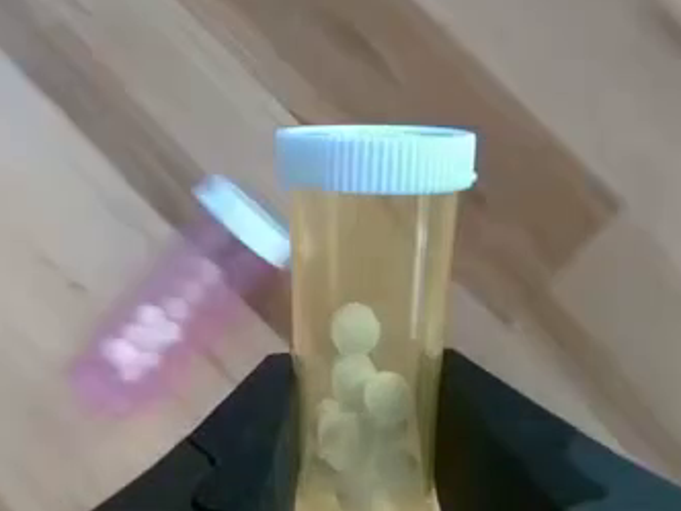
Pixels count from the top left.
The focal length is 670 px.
Q: Need to know how much deeper the pink bottle @ (171,296) is than the yellow bottle @ (366,351).
A: 83 mm
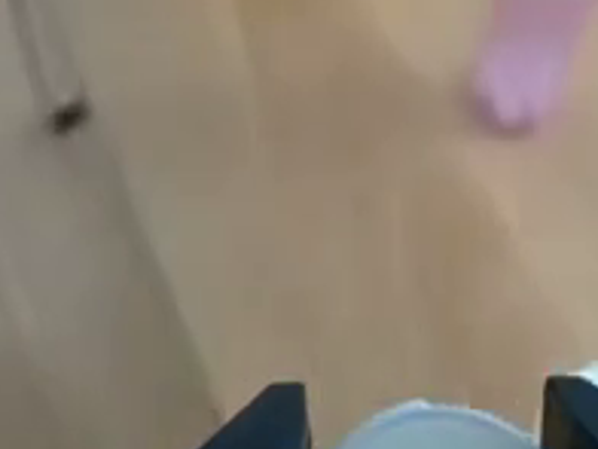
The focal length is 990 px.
Q: Need to know how much deeper the surface at (4,38) is than the surface at (590,83).
A: 191 mm
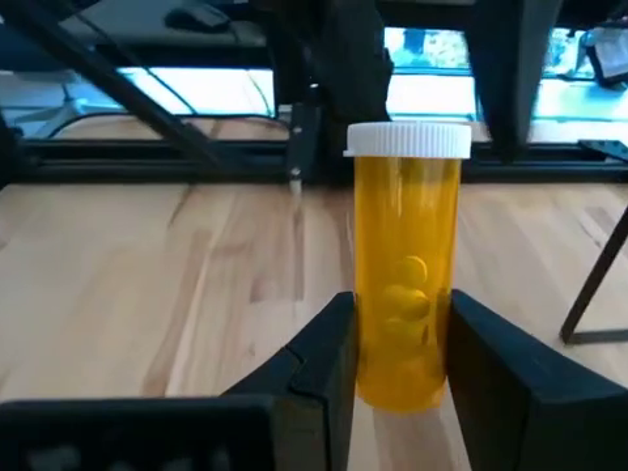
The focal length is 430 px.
Q: Need to know how much deeper the surface at (605,304) is than the surface at (441,360).
A: 238 mm
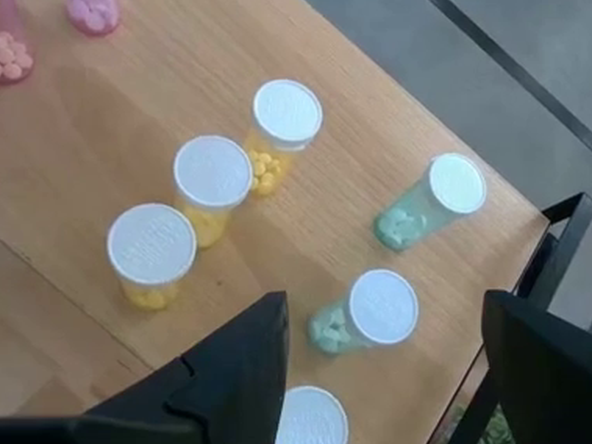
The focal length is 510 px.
Q: Need to know how much deeper the yellow bottles @ (214,177) is than the surface at (283,347).
A: 78 mm
